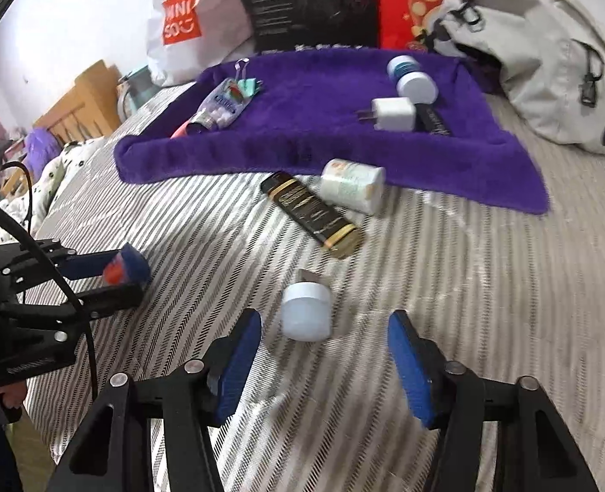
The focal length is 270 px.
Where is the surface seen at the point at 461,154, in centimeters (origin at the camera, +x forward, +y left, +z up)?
(13.6, -9.7, 5.7)

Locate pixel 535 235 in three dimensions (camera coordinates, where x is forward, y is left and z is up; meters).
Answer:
(0.130, -0.156, 0.007)

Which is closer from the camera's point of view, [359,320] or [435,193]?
[359,320]

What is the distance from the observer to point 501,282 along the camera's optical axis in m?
0.121

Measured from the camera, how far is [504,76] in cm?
18.4

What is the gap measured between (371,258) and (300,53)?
294 mm

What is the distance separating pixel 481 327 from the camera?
0.110 m

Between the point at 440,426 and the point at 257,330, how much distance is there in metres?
0.081

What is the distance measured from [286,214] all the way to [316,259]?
0.041 meters

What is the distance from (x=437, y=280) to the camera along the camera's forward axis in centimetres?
13.1

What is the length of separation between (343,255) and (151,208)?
17.4cm

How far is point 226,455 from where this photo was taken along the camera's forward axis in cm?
9.8

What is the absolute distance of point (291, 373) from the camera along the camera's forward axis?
0.118 metres

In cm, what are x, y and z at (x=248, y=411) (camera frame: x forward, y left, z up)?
(11.0, 2.7, -8.0)

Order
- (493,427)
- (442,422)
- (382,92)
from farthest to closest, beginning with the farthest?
1. (382,92)
2. (493,427)
3. (442,422)

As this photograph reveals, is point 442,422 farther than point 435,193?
No

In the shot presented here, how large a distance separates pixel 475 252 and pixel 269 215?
13.4 centimetres

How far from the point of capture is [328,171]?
0.505 feet

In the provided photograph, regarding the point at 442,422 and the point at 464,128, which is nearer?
the point at 442,422

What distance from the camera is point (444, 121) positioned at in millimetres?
190

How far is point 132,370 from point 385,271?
6.50 inches

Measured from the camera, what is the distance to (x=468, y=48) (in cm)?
21.8

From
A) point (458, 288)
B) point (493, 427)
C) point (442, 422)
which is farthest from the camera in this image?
point (458, 288)
